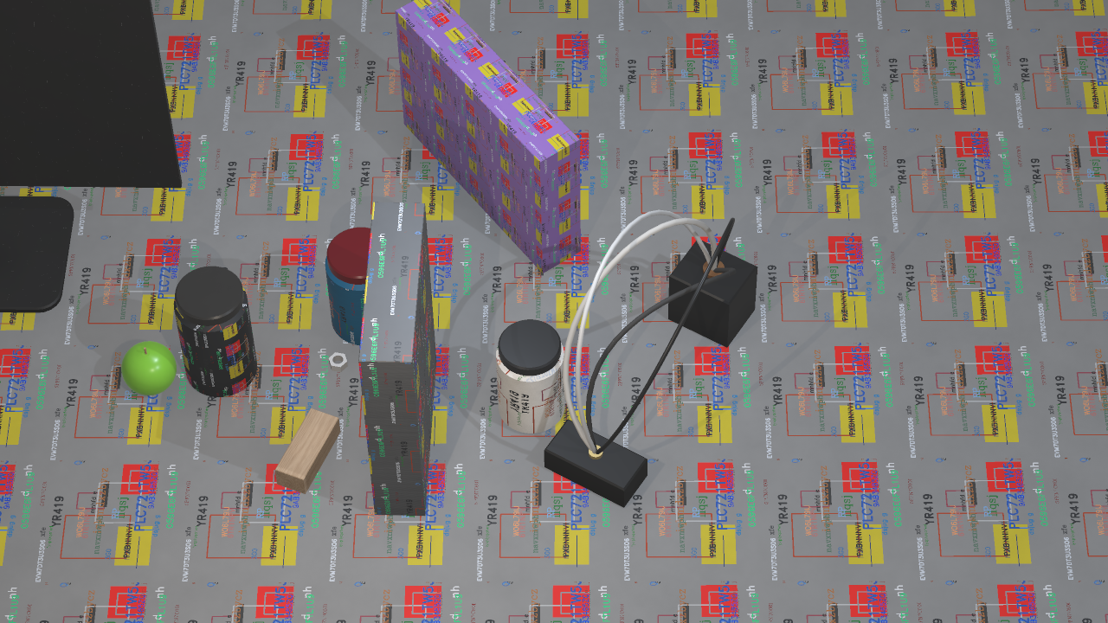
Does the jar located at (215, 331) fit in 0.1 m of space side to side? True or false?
True

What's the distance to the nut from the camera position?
3.59 m

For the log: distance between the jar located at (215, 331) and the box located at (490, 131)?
0.40 m

